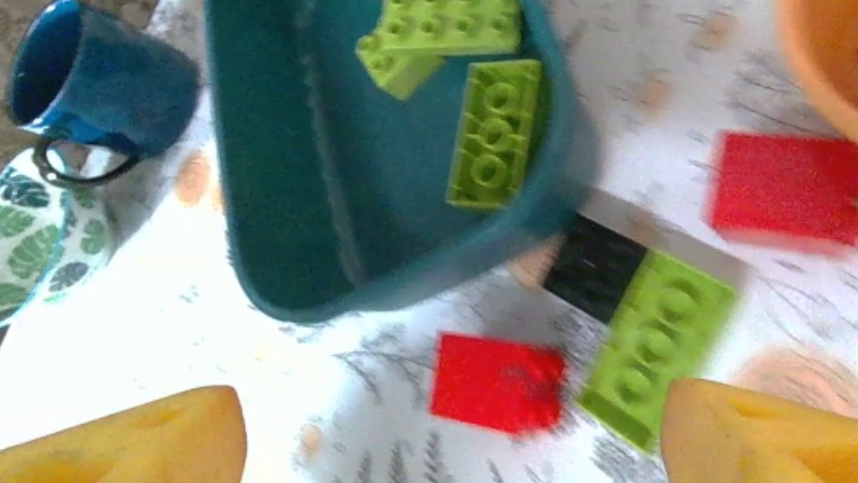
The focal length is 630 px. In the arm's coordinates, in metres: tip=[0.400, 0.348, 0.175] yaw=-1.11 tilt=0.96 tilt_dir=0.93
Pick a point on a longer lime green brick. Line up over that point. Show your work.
Longer lime green brick: at (671, 316)
Where the gripper would land: (693, 416)
Gap right in the picture ≈ 0.000 m
Gap up in the picture ≈ 0.034 m
Picture right, in the arm's axes = (cos(yaw), sin(yaw)) = (cos(-1.11), sin(-1.11)) = (0.445, -0.896)
Picture up, in the arm's axes = (-sin(yaw), cos(yaw)) = (0.896, 0.445)
Move = gap right * picture right + gap up * picture up = 0.000 * (0.445, -0.896) + 0.034 * (0.896, 0.445) = (0.030, 0.015) m
Goal = tip + move = (0.400, 0.348) + (0.030, 0.015) = (0.430, 0.363) m
Length of the move = sqrt(0.030^2 + 0.015^2) = 0.034 m
Lined up already (within 0.02 m)? 0.034 >= 0.02, so no
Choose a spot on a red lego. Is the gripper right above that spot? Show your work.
Red lego: at (493, 384)
Where the gripper would land: (693, 416)
Gap right in the picture ≈ -0.062 m
Gap up in the picture ≈ 0.013 m
Picture right, in the arm's axes = (cos(yaw), sin(yaw)) = (cos(-1.11), sin(-1.11)) = (0.445, -0.896)
Picture up, in the arm's axes = (-sin(yaw), cos(yaw)) = (0.896, 0.445)
Move = gap right * picture right + gap up * picture up = -0.062 * (0.445, -0.896) + 0.013 * (0.896, 0.445) = (-0.016, 0.061) m
Goal = tip + move = (0.400, 0.348) + (-0.016, 0.061) = (0.384, 0.409) m
Length of the move = sqrt((-0.016)^2 + 0.061^2) = 0.063 m
Lined up (within 0.02 m)? 0.063 >= 0.02, so no
